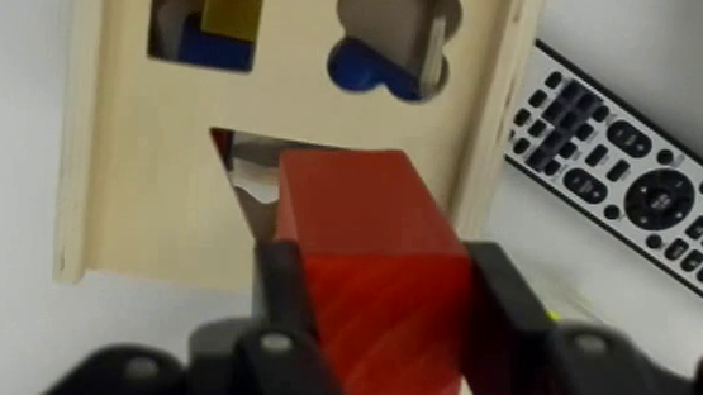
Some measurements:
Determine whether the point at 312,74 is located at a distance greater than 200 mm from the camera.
yes
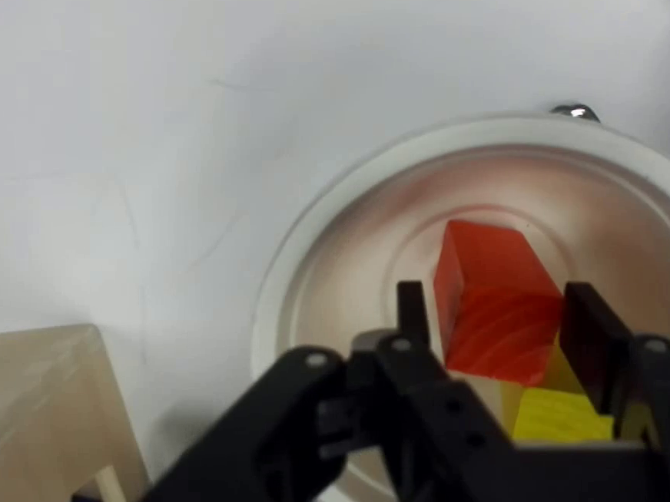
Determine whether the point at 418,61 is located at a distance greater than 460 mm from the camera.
no
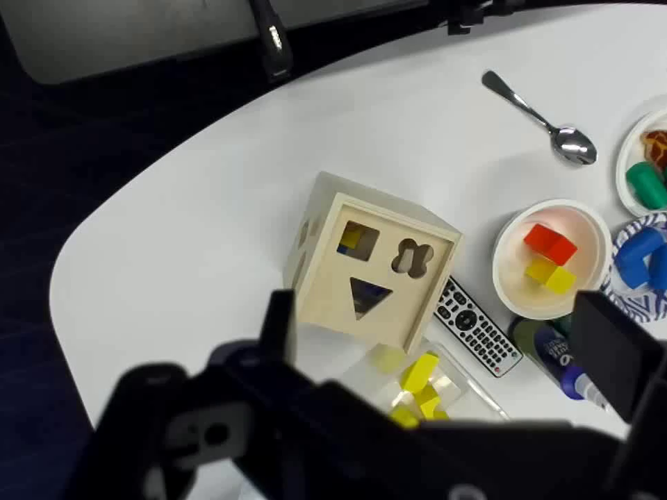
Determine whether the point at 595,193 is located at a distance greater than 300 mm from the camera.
yes
